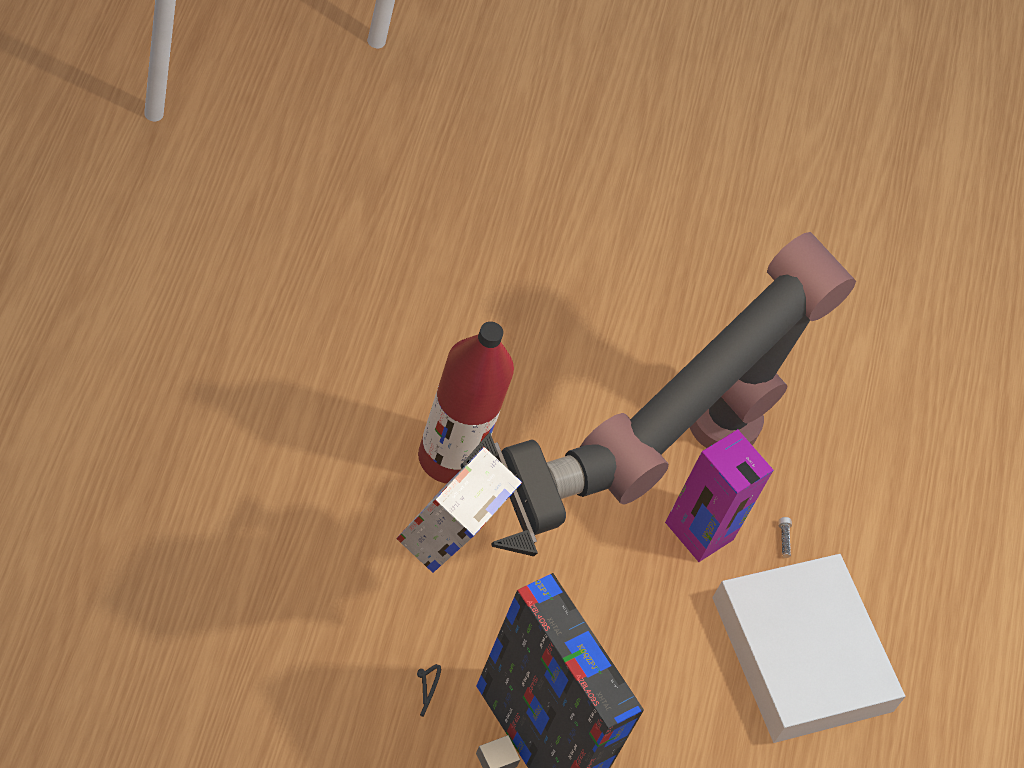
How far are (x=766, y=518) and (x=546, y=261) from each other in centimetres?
50.7

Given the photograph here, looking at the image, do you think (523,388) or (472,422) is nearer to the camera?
(472,422)

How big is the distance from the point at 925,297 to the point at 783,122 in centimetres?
37.0

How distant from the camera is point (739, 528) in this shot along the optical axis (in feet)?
10.20

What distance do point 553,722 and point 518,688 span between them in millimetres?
77

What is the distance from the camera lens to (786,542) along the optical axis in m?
3.14

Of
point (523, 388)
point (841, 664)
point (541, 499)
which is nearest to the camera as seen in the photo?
point (541, 499)

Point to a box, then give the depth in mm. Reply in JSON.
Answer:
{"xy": [807, 647], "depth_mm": 3013}

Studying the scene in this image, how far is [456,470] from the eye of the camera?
10.073 ft

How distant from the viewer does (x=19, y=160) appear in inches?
127.99

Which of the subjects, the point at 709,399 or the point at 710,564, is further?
the point at 710,564

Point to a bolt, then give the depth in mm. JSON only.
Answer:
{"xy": [785, 535], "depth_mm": 3145}

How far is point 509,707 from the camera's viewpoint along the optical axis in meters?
2.87

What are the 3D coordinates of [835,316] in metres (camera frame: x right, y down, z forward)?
(0.483, -0.101, 3.390)

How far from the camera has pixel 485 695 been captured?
2.93 m

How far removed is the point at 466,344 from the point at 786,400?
1.972 feet

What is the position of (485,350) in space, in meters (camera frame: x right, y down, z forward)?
(-0.034, -0.042, 2.878)

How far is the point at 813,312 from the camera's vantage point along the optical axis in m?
2.94

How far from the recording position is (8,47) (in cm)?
335.7
